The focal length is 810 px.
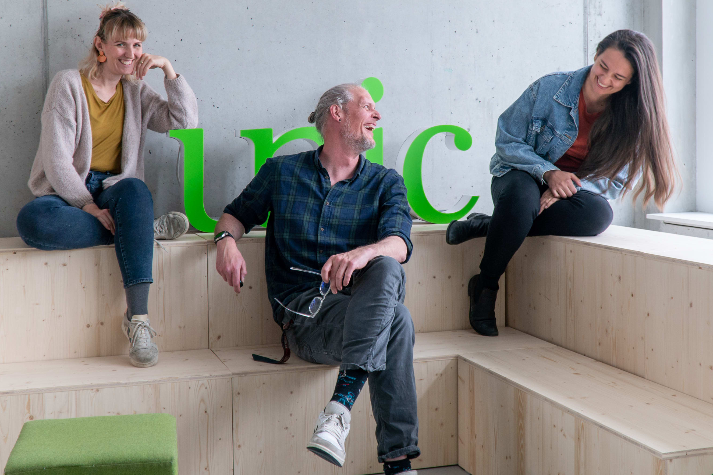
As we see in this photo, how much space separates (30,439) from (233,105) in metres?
1.89

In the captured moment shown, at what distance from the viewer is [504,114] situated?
325 cm

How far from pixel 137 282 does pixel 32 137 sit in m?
0.90

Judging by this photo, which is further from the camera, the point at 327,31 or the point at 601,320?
the point at 327,31

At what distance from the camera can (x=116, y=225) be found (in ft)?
9.18

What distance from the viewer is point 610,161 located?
10.3 ft

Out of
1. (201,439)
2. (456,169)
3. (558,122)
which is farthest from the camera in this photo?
(456,169)

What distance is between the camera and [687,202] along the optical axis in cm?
420

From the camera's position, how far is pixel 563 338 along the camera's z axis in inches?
120

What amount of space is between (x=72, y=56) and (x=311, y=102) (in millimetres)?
1018

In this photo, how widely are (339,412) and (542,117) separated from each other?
1505mm

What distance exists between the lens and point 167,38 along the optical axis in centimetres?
335

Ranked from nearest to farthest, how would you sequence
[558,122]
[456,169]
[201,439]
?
[201,439], [558,122], [456,169]

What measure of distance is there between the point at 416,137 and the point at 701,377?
5.32ft

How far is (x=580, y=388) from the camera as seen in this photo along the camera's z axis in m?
2.50

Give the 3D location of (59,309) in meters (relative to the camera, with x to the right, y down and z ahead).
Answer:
(-1.05, 0.25, 2.84)

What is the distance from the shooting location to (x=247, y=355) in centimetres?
290

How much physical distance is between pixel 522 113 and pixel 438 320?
2.89ft

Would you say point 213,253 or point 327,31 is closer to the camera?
point 213,253

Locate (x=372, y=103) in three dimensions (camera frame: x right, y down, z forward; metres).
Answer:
(0.06, -0.46, 2.80)

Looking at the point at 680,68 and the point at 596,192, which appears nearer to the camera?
the point at 596,192

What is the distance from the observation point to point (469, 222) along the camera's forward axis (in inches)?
128

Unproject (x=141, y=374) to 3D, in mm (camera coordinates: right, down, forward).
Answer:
(-706, 448, 2659)
